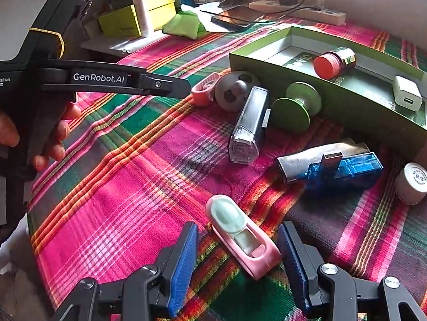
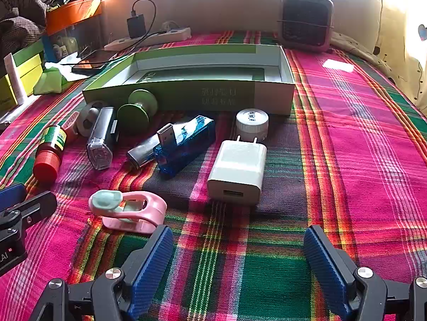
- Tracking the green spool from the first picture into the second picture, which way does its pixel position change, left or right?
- left
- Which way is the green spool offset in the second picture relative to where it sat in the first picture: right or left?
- left
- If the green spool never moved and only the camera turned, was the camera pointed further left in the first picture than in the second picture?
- yes
